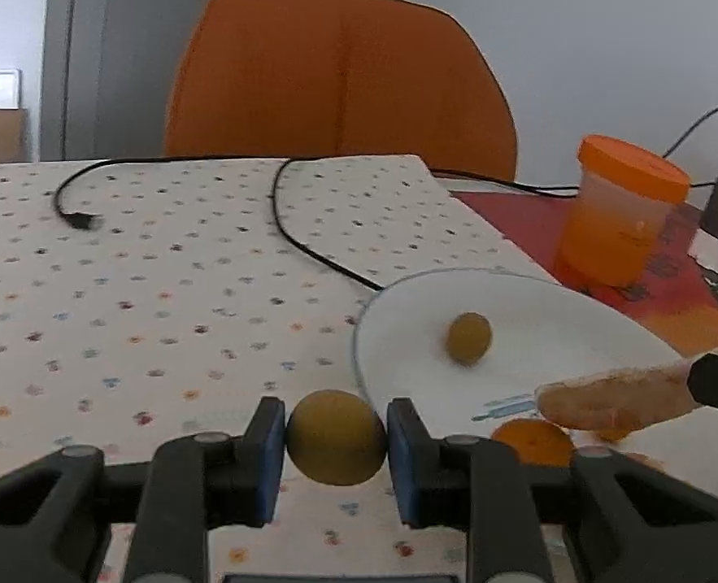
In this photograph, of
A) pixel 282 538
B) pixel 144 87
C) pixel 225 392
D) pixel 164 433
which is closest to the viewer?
pixel 282 538

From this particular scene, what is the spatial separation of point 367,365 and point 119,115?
1.529 m

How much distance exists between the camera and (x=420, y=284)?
0.337 metres

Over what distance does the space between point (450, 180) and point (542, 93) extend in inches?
23.89

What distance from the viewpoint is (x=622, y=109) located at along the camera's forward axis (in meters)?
0.946

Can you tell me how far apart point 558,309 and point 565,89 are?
0.836m

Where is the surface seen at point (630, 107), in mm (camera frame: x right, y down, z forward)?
(466, -310, 931)

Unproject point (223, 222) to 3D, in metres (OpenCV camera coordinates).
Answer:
(-0.096, -0.049, 0.422)

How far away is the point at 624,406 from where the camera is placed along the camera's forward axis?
21.8cm

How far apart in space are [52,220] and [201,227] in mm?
107

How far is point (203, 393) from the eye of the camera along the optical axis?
0.905 feet

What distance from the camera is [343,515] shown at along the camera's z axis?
0.772 feet

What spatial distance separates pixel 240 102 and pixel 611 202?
417mm

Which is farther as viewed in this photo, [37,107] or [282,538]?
[37,107]

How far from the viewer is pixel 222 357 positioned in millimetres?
300

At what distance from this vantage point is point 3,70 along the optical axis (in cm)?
133.6

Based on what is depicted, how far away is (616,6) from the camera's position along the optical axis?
0.912m

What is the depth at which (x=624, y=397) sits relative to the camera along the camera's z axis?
218 mm

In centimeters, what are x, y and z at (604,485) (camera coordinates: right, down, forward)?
(3.8, 3.0, 8.5)

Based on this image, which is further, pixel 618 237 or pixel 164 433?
pixel 618 237

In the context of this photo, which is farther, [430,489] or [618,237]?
[618,237]

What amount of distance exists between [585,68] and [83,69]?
124.1 centimetres

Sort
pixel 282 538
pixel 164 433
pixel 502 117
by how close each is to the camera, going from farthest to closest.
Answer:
pixel 502 117, pixel 164 433, pixel 282 538
